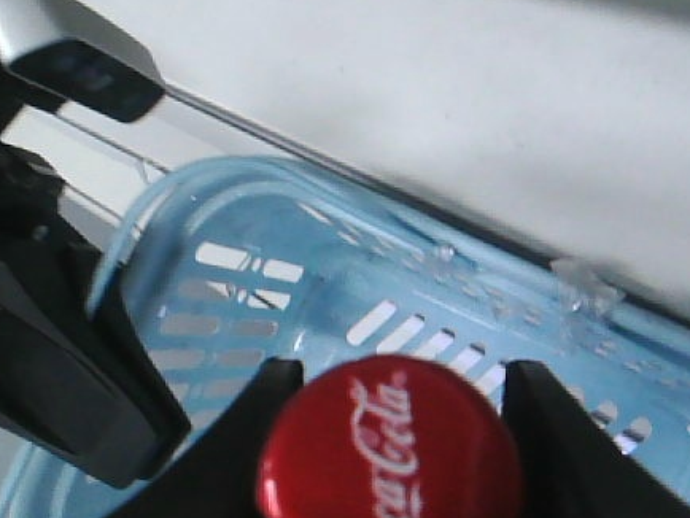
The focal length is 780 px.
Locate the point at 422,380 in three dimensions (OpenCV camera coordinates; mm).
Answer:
(9, 14, 91)

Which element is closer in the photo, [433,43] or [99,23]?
[99,23]

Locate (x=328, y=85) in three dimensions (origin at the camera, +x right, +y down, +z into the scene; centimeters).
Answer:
(-0.9, -9.9, 44.4)

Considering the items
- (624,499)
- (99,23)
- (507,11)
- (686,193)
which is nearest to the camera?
(624,499)

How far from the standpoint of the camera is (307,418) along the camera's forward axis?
0.286 ft

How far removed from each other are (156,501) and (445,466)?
0.029 m

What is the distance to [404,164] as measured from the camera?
15.38 inches

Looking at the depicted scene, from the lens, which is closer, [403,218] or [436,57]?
[403,218]

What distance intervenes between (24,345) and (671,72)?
289mm

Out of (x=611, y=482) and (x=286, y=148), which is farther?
(x=286, y=148)

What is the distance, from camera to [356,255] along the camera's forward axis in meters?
0.420

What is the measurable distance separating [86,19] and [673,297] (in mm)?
234

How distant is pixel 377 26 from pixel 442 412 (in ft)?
1.290

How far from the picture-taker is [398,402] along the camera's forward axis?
0.088 m

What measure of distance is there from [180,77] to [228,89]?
0.045 m

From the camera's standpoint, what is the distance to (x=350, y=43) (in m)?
0.453

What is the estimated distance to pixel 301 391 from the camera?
0.091 m

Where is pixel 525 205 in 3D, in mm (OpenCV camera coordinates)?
(81, -24, 348)

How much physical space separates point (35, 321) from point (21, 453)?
7.6cm

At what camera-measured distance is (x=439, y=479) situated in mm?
83

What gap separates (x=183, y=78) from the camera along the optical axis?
0.503 meters

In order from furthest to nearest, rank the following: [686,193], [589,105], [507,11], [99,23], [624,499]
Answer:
[507,11] → [589,105] → [686,193] → [99,23] → [624,499]

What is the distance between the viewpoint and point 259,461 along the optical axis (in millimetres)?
89
